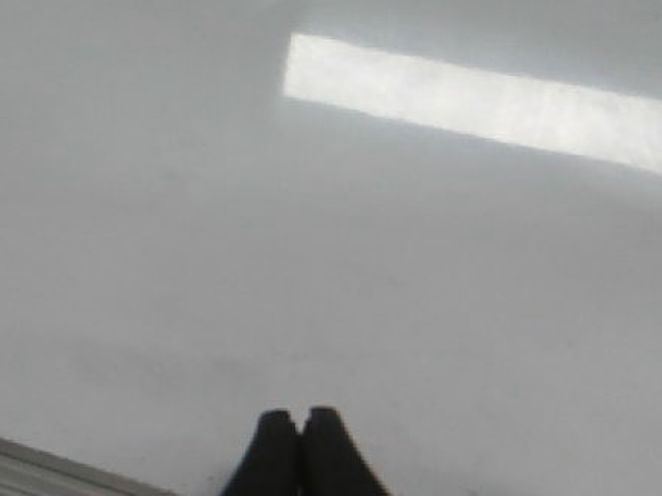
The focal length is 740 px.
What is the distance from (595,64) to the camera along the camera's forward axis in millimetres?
189

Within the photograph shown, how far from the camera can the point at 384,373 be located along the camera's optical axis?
0.171 m

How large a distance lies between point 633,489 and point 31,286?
0.144 metres

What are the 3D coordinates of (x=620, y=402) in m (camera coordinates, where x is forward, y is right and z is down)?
(0.173, 0.066, 0.035)

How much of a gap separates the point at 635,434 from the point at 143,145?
5.21 inches

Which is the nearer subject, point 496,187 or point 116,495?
point 116,495

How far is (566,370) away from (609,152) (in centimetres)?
5.4

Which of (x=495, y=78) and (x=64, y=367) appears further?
(x=495, y=78)

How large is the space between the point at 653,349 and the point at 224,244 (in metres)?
0.103

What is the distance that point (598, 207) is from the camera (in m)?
0.182

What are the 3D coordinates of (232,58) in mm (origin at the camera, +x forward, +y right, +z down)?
(184, -24, -47)

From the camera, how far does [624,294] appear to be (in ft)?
0.585

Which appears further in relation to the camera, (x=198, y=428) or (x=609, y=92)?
(x=609, y=92)

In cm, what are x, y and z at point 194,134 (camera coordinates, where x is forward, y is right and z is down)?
(18.0, -3.3, -2.7)

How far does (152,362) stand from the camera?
0.168 meters

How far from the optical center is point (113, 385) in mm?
166

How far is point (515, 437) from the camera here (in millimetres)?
170

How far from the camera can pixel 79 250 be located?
0.566 ft

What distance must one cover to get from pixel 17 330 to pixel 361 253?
0.081 m

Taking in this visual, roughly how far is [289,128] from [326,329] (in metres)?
0.050

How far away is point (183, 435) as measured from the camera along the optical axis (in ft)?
0.535
